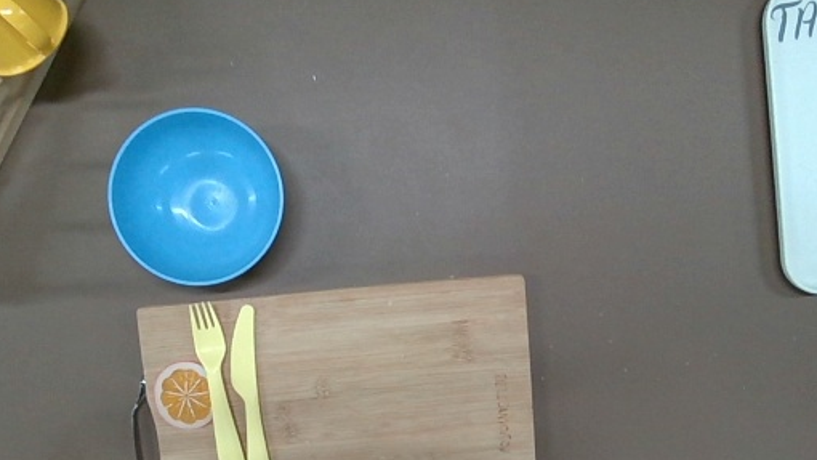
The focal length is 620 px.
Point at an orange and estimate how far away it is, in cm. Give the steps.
Pixel: (181, 388)
Edges: (183, 363), (183, 428)
Size in the image = 428 - 363 = 65 px
Real size ≈ 5.7 cm
Depth = focal length · real size / size in the image = 620 · 5.7 / 65 = 54.4 cm
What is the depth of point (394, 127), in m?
0.523
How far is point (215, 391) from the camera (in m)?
0.522
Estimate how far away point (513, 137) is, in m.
0.525
